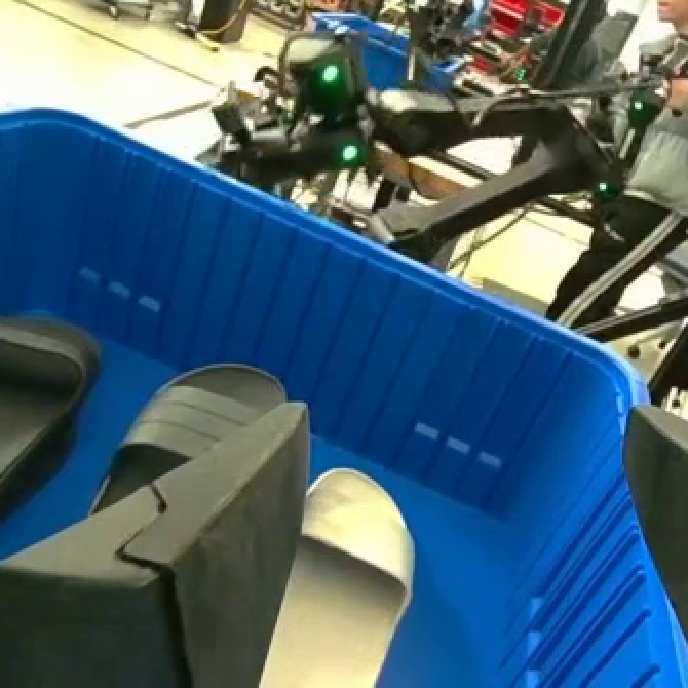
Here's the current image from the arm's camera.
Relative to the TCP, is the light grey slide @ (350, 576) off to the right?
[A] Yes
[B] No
B
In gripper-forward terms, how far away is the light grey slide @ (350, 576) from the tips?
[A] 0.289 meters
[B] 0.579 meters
A
